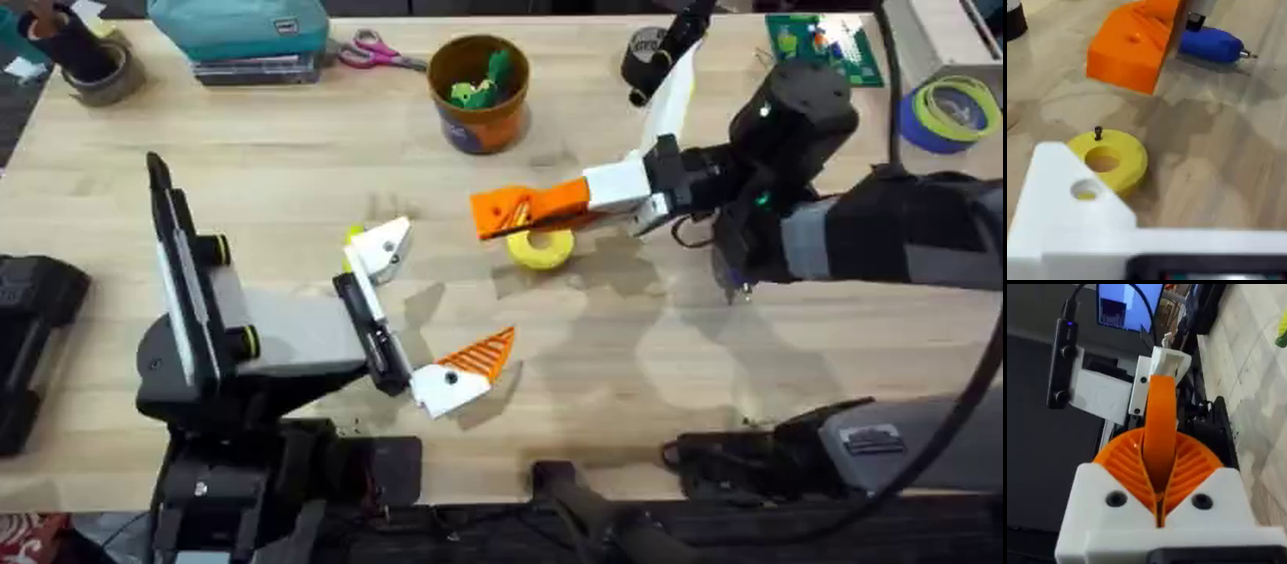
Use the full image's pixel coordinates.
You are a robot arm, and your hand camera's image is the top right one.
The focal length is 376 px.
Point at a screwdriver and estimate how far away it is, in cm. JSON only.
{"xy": [1215, 43], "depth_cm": 53.0}
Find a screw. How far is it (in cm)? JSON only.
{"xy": [1097, 132], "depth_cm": 39.5}
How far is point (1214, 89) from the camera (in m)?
0.501
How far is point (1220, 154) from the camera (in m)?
0.403
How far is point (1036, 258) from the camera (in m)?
0.118
